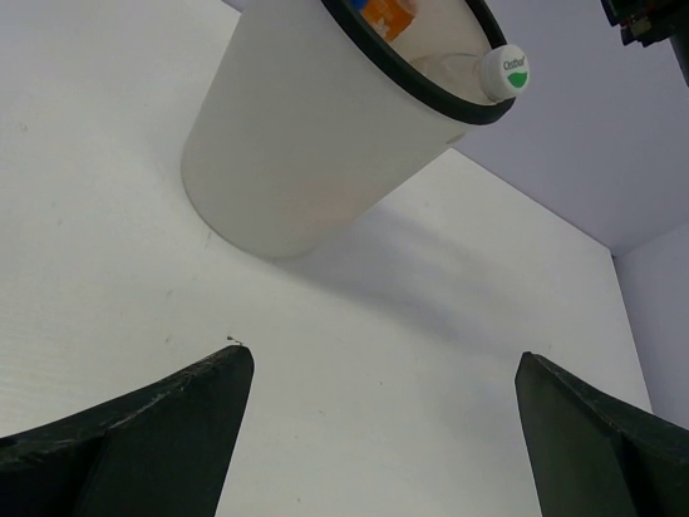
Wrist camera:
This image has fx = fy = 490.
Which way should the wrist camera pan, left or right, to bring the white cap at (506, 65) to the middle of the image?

right

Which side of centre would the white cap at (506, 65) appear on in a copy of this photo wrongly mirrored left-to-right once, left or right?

left

